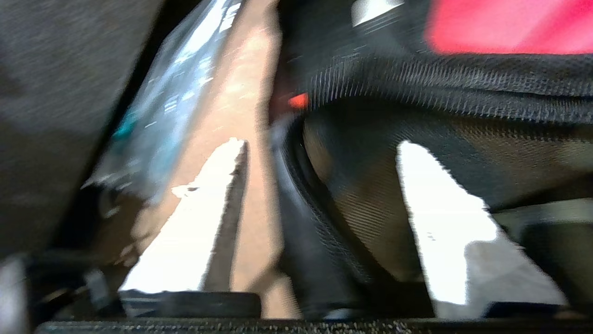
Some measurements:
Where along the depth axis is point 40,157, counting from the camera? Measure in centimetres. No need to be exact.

about 57 cm

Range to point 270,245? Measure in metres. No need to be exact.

about 0.45 m

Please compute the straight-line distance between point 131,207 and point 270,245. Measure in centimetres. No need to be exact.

about 39 cm

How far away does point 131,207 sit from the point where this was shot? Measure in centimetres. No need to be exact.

about 66 cm

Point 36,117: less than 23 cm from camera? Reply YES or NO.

NO

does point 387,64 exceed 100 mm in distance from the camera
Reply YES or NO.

YES

